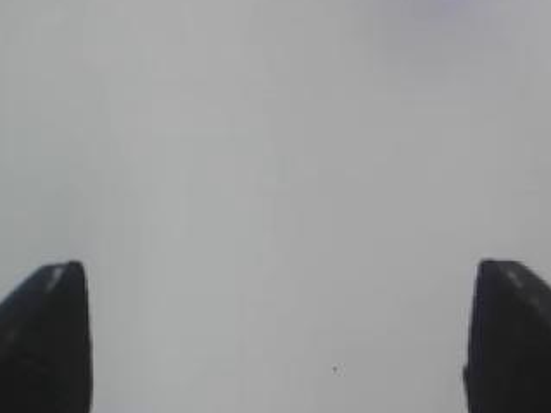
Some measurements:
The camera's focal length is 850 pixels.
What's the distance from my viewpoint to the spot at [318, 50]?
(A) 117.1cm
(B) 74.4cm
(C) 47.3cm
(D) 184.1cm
C
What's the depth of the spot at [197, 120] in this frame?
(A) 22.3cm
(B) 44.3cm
B
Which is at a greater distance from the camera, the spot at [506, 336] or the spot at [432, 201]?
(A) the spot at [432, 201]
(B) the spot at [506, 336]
A
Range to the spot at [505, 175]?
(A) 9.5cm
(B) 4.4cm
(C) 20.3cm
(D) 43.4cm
D
